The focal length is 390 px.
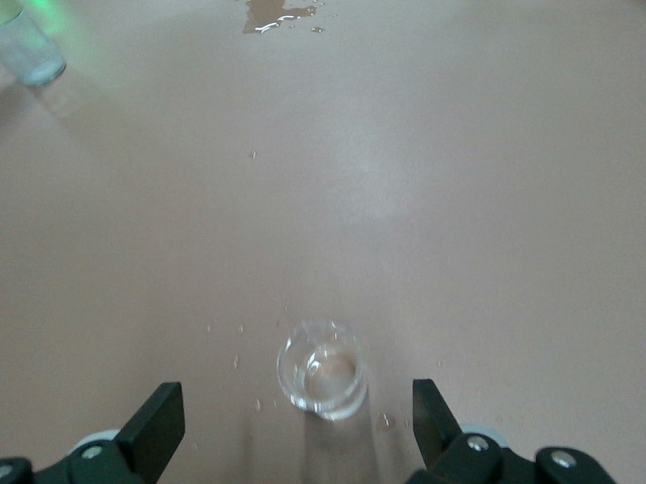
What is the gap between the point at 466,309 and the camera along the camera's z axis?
0.28 m

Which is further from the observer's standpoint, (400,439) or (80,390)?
(80,390)

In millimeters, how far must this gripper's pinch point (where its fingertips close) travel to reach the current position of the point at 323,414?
114

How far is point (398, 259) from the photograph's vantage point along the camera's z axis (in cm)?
31.8

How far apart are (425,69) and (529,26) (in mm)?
135

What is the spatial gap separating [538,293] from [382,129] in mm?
218

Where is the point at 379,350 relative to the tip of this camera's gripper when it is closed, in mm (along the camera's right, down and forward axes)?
(49, 17, 116)

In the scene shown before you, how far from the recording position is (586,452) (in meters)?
0.23

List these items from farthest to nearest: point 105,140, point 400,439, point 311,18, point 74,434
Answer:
point 311,18 → point 105,140 → point 74,434 → point 400,439

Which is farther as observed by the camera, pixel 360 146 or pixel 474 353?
pixel 360 146

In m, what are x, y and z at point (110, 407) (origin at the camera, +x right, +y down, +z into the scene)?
(-0.163, 0.125, 0.293)

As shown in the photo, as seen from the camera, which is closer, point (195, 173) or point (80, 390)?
point (80, 390)

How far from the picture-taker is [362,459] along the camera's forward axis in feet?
0.80

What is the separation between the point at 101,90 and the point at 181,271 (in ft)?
1.21

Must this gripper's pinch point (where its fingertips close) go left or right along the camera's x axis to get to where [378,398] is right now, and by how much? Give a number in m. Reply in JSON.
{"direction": "right", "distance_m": 0.046}

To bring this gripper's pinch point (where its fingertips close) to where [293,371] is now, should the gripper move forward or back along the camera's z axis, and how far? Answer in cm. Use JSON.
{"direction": "forward", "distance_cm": 11.8}

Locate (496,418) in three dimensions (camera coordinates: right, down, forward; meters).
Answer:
(0.107, 0.110, 0.242)

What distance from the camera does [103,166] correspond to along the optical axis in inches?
17.86

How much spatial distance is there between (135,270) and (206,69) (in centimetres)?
31.2

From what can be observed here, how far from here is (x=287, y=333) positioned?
0.985ft

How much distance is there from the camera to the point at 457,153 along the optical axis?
1.200 feet

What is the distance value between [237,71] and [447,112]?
281 mm

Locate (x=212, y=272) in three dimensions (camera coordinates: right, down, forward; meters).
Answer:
(-0.099, 0.026, 0.344)

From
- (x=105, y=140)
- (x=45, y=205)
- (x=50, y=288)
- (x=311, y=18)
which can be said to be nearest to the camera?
(x=50, y=288)

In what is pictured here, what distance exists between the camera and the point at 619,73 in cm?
38.4

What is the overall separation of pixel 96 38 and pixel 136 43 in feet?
0.31

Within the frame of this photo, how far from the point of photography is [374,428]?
25.3 cm
